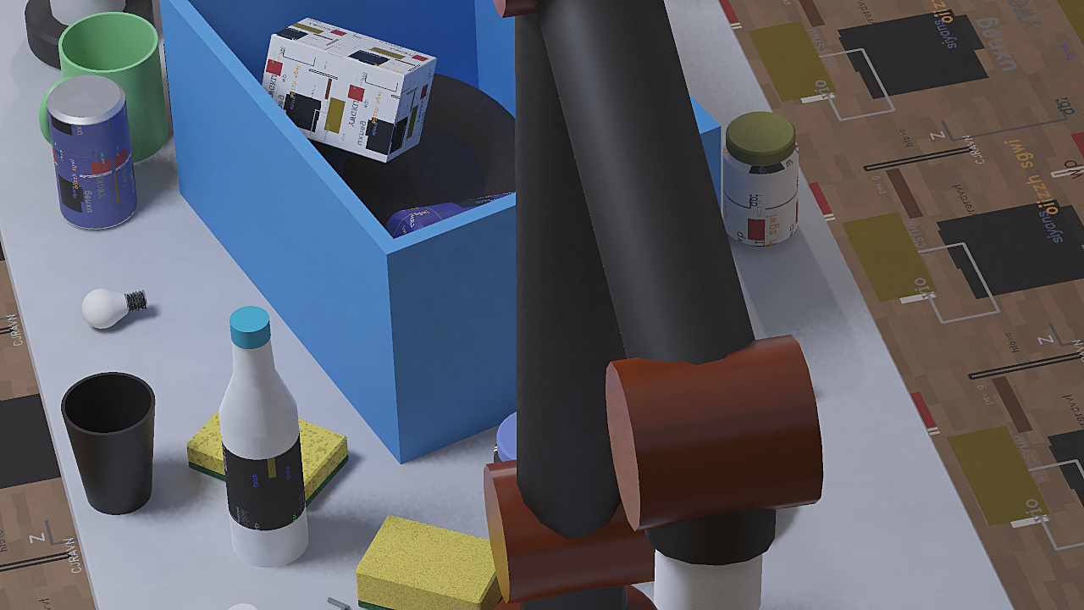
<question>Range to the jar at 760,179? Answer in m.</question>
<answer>3.65</answer>
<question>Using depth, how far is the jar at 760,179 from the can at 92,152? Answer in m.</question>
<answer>0.56</answer>
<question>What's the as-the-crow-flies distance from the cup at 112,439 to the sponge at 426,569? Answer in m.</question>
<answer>0.27</answer>
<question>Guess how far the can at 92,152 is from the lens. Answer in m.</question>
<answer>3.68</answer>
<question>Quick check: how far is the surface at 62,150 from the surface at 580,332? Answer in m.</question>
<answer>0.82</answer>
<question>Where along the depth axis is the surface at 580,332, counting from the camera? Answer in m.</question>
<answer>3.01</answer>
